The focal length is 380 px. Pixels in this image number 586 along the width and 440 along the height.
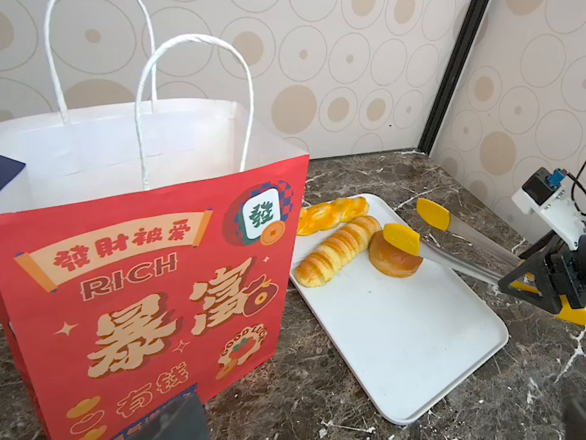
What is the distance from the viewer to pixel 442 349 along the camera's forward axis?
520 millimetres

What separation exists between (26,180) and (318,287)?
1.240 ft

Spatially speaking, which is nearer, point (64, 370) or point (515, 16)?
point (64, 370)

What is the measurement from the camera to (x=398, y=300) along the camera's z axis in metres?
0.578

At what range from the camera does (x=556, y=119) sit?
2.316ft

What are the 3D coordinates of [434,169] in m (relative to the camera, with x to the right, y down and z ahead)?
(0.374, -0.124, 0.930)

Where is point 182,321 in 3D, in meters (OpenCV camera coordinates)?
(-0.083, 0.076, 0.339)

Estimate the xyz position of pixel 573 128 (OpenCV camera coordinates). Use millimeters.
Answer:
(593, -183, 678)

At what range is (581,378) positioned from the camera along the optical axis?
507mm

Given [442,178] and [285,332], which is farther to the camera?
[442,178]

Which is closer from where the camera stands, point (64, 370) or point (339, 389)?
point (64, 370)

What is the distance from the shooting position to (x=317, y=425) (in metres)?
0.436

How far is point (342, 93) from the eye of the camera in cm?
83.8

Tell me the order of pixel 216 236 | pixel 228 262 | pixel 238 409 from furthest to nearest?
pixel 238 409 > pixel 228 262 > pixel 216 236

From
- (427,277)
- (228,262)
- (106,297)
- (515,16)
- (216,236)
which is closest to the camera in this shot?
(106,297)

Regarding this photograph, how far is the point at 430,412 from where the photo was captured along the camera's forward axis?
0.455 metres

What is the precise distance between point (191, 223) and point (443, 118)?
0.897m

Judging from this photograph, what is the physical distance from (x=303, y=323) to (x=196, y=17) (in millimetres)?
474

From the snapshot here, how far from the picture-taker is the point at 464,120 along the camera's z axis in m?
0.928

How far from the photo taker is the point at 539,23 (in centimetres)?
70.3

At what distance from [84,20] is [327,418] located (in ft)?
1.927

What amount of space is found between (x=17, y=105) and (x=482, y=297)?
0.756 meters

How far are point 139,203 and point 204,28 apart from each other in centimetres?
49.1
